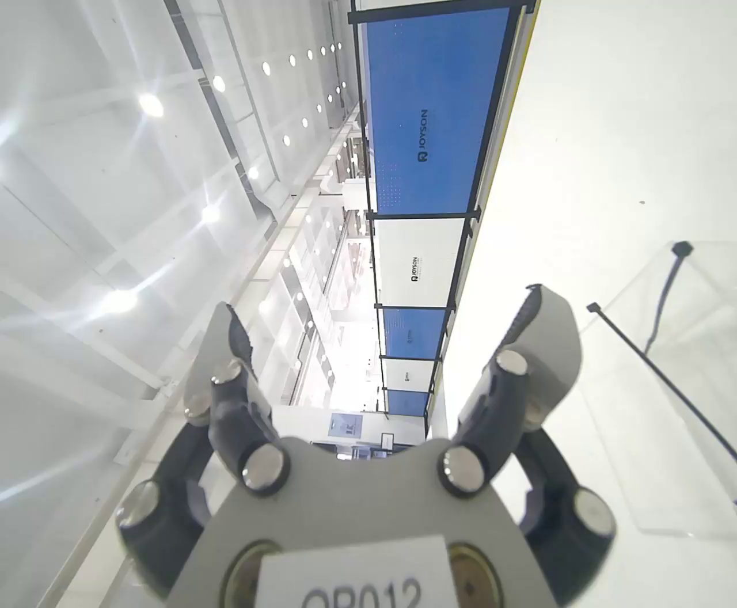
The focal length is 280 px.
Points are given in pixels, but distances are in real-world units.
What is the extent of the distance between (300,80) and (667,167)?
8981 millimetres

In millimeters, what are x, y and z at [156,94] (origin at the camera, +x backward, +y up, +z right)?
(-3957, 3067, -3406)

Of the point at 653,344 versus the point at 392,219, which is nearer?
the point at 653,344

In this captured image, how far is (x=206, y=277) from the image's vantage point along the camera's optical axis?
232.89 inches

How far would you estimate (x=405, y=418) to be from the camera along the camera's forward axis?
492.2 centimetres

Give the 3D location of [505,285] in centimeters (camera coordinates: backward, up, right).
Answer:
(-38.0, 0.8, 19.3)

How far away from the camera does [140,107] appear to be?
12.688 ft

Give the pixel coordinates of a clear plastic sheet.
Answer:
(661,462)

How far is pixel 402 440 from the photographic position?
184.27 inches

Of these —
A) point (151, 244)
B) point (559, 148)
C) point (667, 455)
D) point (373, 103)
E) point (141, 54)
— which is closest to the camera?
point (667, 455)

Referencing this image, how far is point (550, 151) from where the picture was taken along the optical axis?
0.266 metres

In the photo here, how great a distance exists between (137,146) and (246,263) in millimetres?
3144

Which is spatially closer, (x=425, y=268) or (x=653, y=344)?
(x=653, y=344)

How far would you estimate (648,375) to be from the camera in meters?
0.156

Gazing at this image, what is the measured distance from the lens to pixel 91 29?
302.4 centimetres

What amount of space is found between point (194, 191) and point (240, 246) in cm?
170.0

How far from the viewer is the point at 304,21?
648.1cm

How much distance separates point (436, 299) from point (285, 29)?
24.375 feet
